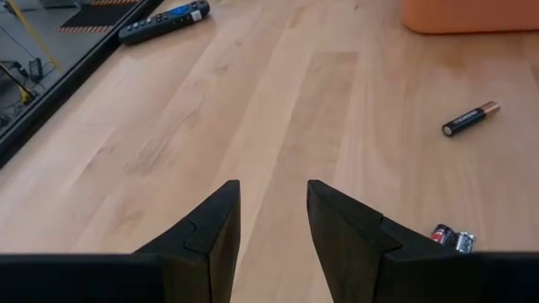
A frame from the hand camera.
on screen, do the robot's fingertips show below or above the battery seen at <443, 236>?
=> above
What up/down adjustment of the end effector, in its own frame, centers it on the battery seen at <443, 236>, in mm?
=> 54 mm down
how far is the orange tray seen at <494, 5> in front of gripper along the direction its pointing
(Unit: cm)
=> 18.5 cm
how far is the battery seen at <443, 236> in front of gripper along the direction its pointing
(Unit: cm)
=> 4.6 cm
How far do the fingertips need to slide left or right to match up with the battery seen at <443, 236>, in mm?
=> 103 mm to the right
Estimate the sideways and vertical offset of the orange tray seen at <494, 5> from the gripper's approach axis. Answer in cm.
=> 20.2 cm to the right; 8.2 cm up
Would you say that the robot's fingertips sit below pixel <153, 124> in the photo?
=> yes
